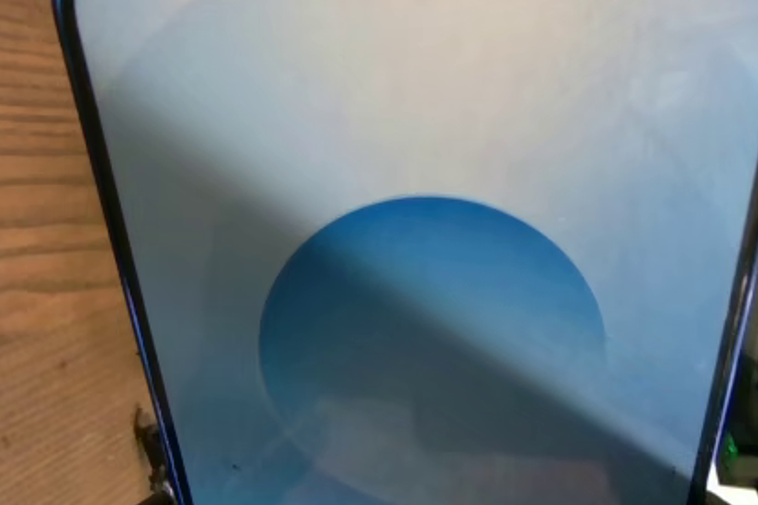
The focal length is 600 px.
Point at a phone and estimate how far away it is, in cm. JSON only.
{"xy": [434, 174], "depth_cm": 6.4}
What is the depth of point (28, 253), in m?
0.247
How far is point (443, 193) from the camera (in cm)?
6.5
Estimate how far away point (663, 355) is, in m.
0.071
